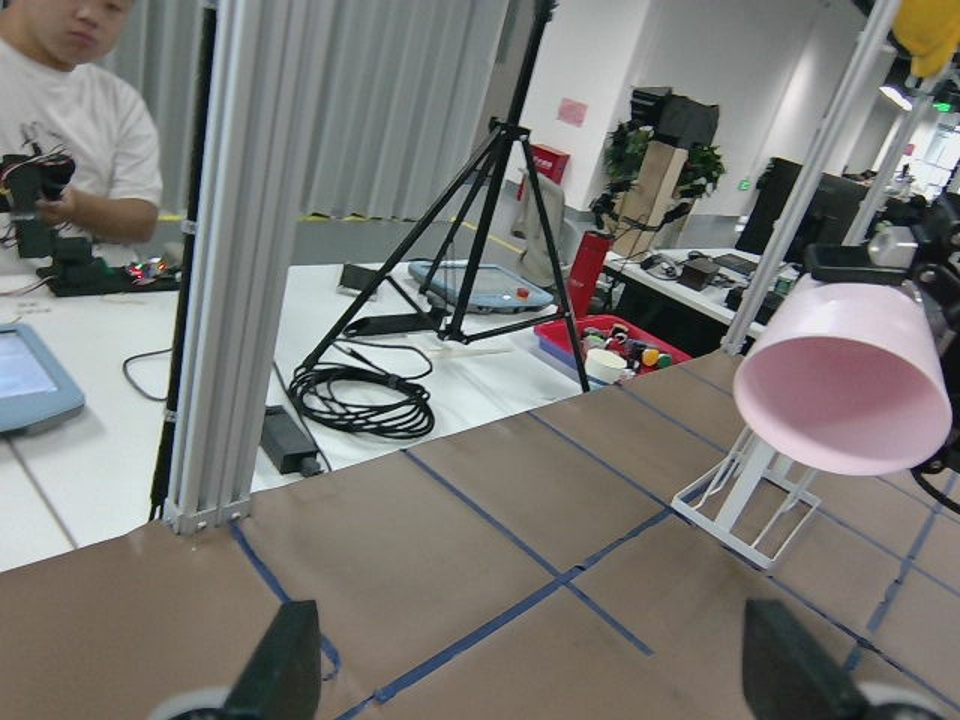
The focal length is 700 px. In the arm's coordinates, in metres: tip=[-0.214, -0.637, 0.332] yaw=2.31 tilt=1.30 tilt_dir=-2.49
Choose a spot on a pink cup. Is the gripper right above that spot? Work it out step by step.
Pink cup: pixel (837, 383)
Spot straight below the gripper: below the picture
Offset right in the picture ≈ 0.195 m
Offset up in the picture ≈ 0.233 m
Picture right, in the arm's axes = (cos(yaw), sin(yaw)) = (cos(2.31), sin(2.31)) = (-0.674, 0.739)
Picture up, in the arm's axes = (-sin(yaw), cos(yaw)) = (-0.739, -0.674)
Move = offset right · picture right + offset up · picture up = 0.195 · (-0.674, 0.739) + 0.233 · (-0.739, -0.674) = (-0.304, -0.013) m
New position = tip + move = (-0.214, -0.637) + (-0.304, -0.013) = (-0.518, -0.650) m
Distance to move = √((-0.304)² + (-0.013)²) = 0.304 m
Lined up (within 0.02 m)? 0.304 ≥ 0.02, so no
